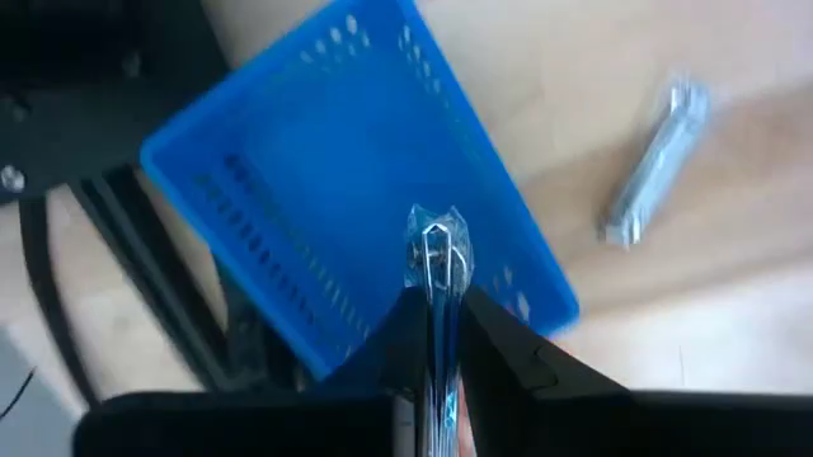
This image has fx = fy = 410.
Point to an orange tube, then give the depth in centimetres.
not in frame
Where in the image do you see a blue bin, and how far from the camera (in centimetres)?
(318, 191), 21.1 cm
